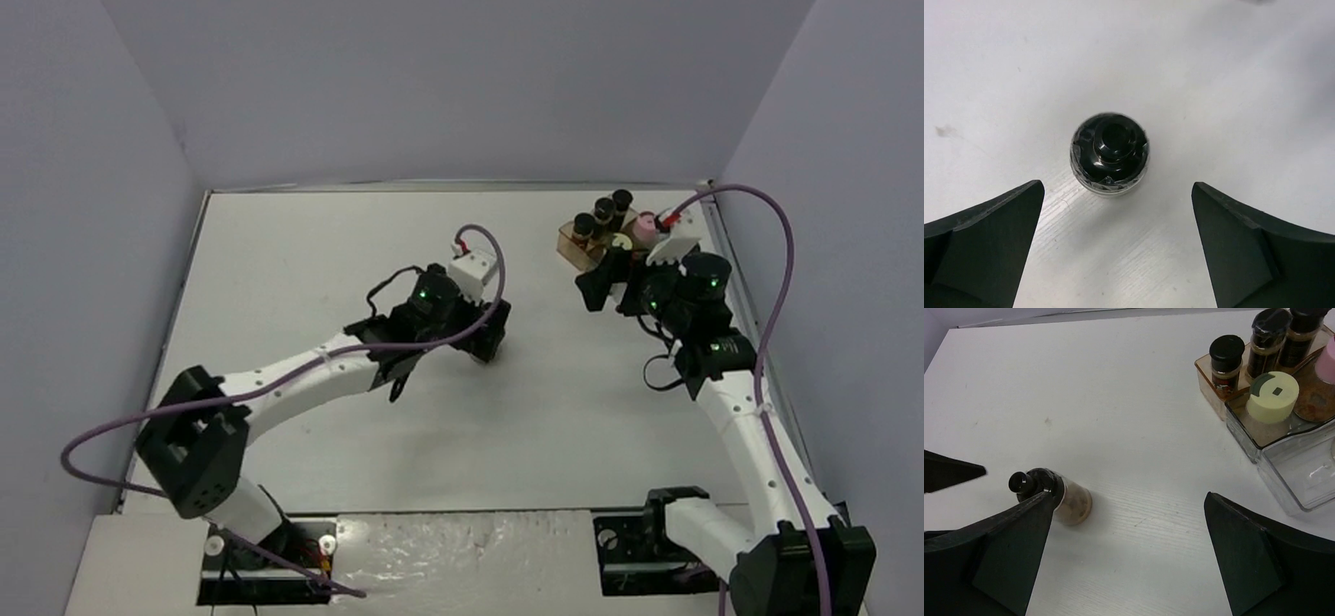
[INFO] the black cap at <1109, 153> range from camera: 6 in
